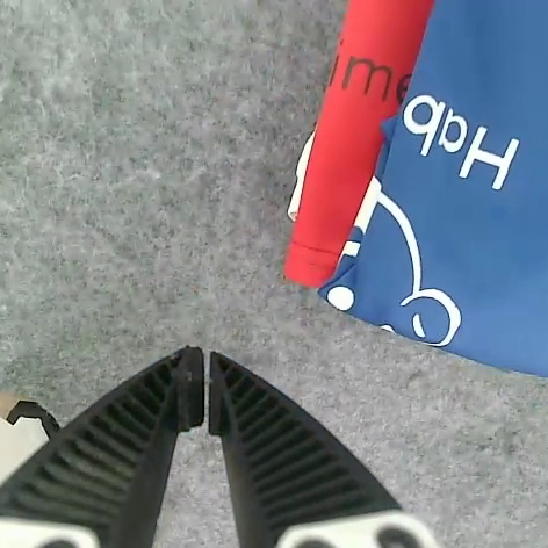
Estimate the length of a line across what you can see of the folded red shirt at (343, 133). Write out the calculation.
Real span ≈ 2.6 cm
Edges: (316, 125), (380, 146)
Span in pixels = sqrt((380 - 316)^2 + (146 - 125)^2) = 67 px
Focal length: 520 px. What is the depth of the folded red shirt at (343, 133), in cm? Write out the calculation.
Depth = focal length * real span / span in pixels = 520 * 2.6 / 67 = 20.2 cm
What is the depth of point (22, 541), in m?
0.071
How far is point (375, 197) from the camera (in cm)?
19.5
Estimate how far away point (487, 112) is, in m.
0.191
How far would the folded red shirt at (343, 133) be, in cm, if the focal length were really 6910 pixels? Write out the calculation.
Depth = focal length * real span / span in pixels = 6910 * 2.6 / 67 = 268.1 cm
